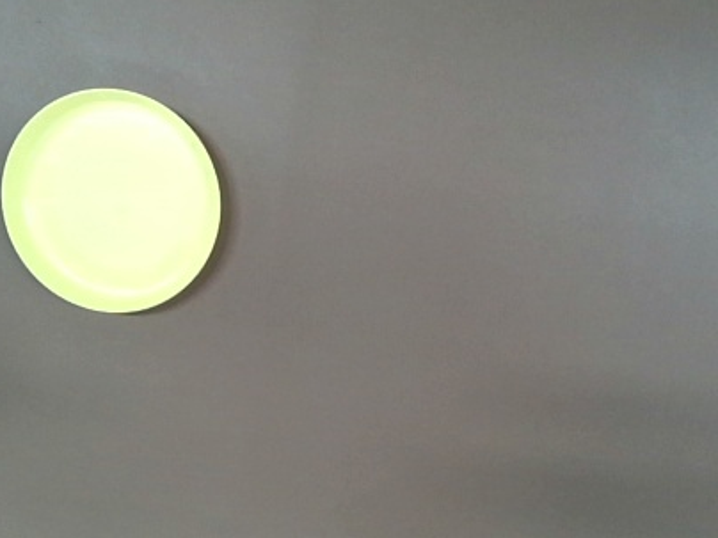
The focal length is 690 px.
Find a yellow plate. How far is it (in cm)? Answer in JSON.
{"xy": [109, 185], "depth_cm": 58.3}
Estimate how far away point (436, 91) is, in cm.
56.5
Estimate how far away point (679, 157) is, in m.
0.566
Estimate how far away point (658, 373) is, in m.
0.597
